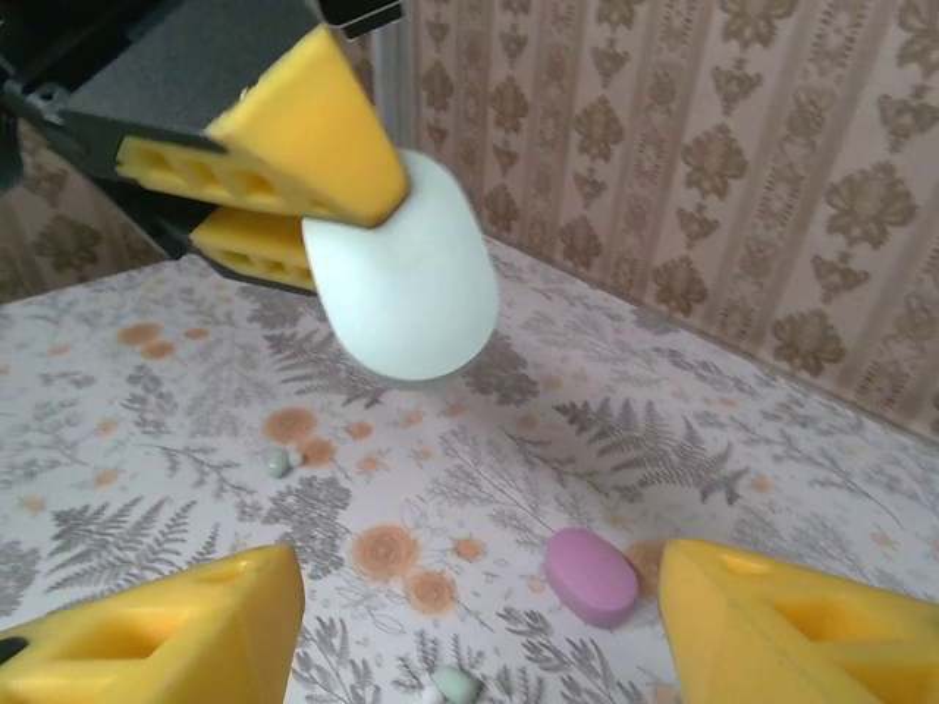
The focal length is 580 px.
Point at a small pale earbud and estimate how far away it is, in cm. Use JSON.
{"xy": [280, 462], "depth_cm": 40.9}
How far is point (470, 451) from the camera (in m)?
0.444
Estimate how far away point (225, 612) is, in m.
0.069
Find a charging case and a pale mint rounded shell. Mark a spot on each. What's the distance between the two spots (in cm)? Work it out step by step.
Charging case: pixel (590, 577), depth ≈ 32.9 cm
Pale mint rounded shell: pixel (404, 280), depth ≈ 12.8 cm
Difference across the image ≈ 16.8 cm
Depth difference = 32.9 - 12.8 = 20.1 cm
Total distance = √(difference across the image² + depth difference²) = √(16.8² + 20.1²) = 26.2 cm
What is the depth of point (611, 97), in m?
0.616
